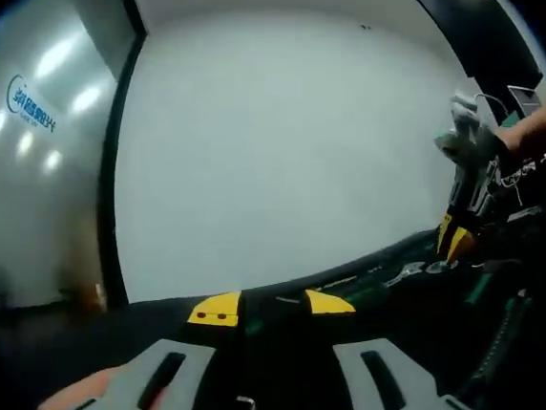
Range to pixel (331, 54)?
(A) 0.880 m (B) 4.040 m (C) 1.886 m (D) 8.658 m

A

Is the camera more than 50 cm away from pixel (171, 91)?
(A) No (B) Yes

B

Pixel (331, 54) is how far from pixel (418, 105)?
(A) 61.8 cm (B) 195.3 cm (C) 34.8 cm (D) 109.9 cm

A

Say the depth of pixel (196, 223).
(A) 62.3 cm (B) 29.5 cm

A

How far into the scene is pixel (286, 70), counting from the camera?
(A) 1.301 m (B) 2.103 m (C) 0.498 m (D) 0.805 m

D

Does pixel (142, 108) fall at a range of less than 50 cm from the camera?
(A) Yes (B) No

B

